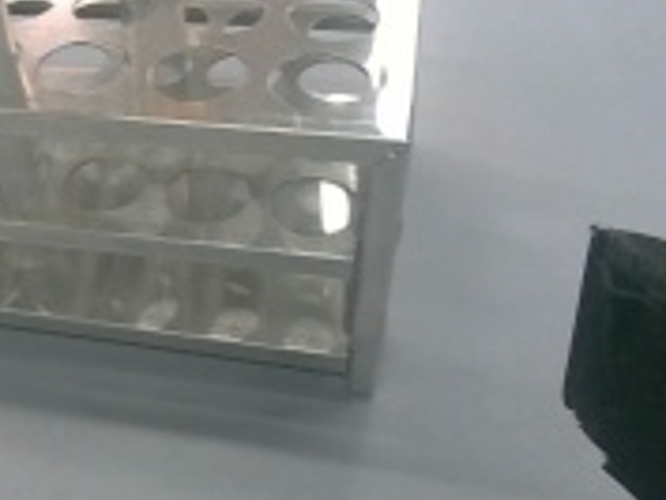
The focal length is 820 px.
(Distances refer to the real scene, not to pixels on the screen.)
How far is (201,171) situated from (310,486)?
0.234 feet

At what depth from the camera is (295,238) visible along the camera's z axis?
16.5 centimetres

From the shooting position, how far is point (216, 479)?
0.17 metres

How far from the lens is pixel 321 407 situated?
0.19m

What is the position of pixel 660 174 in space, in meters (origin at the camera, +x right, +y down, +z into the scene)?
(0.093, -0.021, 0.257)

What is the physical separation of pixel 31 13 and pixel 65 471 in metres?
0.10

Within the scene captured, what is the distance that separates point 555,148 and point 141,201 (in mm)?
146

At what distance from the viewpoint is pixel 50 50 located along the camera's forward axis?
0.522ft

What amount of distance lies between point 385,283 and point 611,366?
7.4 cm

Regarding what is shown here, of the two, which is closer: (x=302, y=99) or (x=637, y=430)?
(x=637, y=430)

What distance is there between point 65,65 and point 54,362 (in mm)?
76

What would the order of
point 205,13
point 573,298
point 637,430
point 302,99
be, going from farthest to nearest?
point 573,298, point 205,13, point 302,99, point 637,430

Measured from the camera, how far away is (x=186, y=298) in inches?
7.42

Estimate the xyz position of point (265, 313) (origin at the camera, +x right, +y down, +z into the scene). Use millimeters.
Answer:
(-15, 14, 180)

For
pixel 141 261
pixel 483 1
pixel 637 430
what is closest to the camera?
pixel 637 430

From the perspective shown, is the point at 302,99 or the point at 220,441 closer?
the point at 302,99

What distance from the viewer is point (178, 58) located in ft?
0.52

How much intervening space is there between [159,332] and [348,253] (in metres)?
0.05

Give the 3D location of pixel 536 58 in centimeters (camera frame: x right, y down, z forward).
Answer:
(6.8, -6.6, 29.9)

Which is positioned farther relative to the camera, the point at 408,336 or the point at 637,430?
the point at 408,336

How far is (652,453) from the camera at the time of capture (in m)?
0.09

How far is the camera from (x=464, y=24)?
31.4 centimetres

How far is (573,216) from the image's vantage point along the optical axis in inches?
9.55
